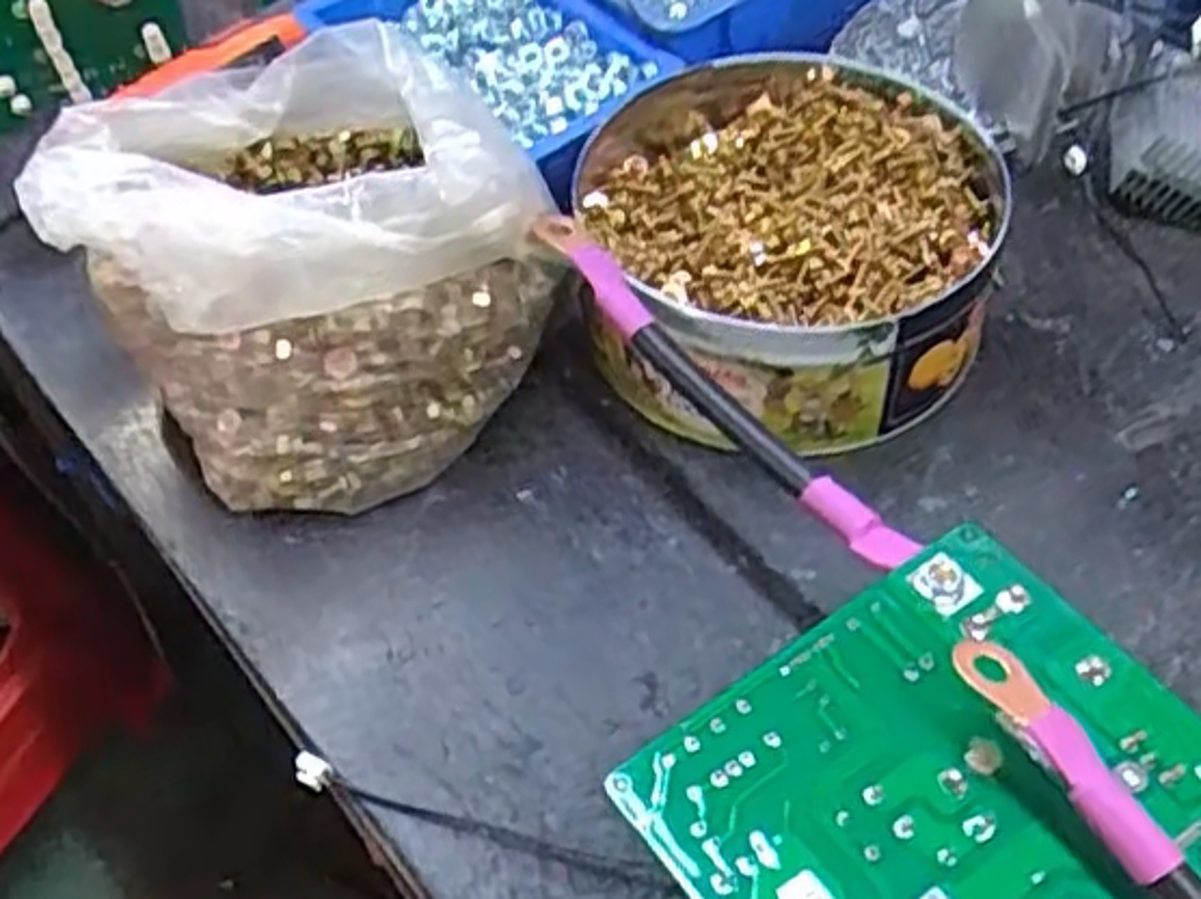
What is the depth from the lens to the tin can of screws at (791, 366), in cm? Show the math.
Edge pixels: (571, 204), (1012, 204)
Actual size parallel to the image plane ≈ 16.1 cm
Apparent size = 1012 − 571 = 441 px
Focal length ≈ 1280 px
Distance from the camera = focal length × actual size ÷ apparent size = 1280 × 16.1 ÷ 441 = 46.7 cm
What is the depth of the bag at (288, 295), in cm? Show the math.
Edge pixels: (172, 84), (439, 475)
Actual size parallel to the image plane ≈ 16.5 cm
Apparent size = √((439 − 172)² + (475 − 84)²) = 473 px
Distance from the camera = focal length × actual size ÷ apparent size = 1280 × 16.5 ÷ 473 = 44.7 cm
